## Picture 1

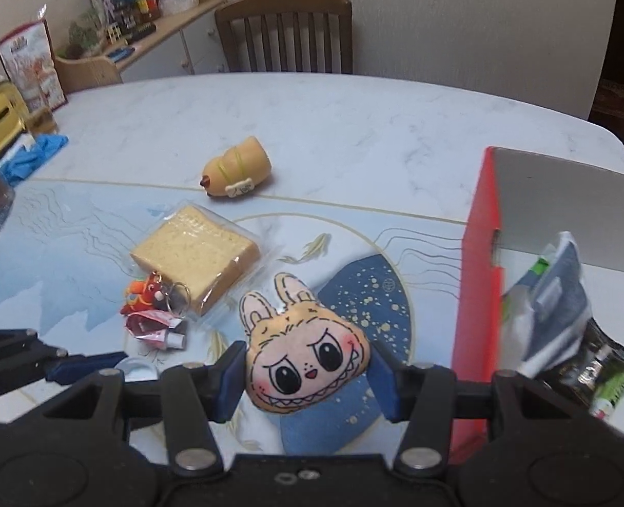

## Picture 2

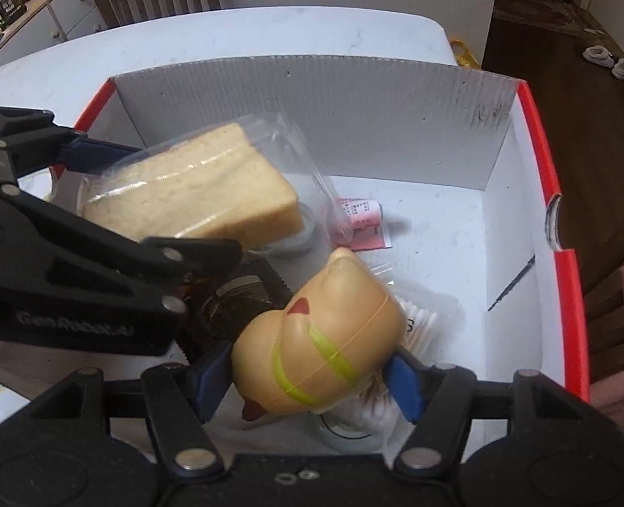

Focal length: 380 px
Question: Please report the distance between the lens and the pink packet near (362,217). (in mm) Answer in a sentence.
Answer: From the lens, the pink packet near (362,217) is about 248 mm away.

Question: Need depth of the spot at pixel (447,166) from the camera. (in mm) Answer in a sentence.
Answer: In this image, the depth of the spot at pixel (447,166) is roughly 264 mm.

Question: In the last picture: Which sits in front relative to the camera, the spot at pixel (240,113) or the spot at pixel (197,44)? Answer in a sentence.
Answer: Of the spot at pixel (240,113) and the spot at pixel (197,44), the lower depth value goes to the spot at pixel (240,113).

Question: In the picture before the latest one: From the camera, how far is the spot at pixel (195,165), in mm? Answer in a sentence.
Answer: The camera sees the spot at pixel (195,165) at a depth of 468 mm.

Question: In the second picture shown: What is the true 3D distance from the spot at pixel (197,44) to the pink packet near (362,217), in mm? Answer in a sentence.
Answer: The distance separating the spot at pixel (197,44) and the pink packet near (362,217) is roughly 366 mm.

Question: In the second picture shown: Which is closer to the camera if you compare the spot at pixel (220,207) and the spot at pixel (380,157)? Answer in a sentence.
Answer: For the spot at pixel (220,207) versus the spot at pixel (380,157), closer to the camera is the spot at pixel (220,207).

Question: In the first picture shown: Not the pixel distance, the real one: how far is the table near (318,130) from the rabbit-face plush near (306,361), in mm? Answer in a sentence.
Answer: A straight line from the table near (318,130) to the rabbit-face plush near (306,361) would be 408 mm long.

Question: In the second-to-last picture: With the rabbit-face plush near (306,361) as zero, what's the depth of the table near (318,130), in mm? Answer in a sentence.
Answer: The depth gap between the rabbit-face plush near (306,361) and the farther table near (318,130) is 357 mm.

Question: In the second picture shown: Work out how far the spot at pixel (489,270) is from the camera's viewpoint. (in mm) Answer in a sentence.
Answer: Seen from the camera, the spot at pixel (489,270) lies at a depth of 239 mm.

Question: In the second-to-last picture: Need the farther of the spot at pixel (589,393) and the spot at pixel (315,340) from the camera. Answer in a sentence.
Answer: Of the spot at pixel (589,393) and the spot at pixel (315,340), the more distant from the viewpoint is the spot at pixel (589,393).

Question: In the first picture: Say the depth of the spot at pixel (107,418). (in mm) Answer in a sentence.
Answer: Looking through the camera, the spot at pixel (107,418) is about 64 mm away.

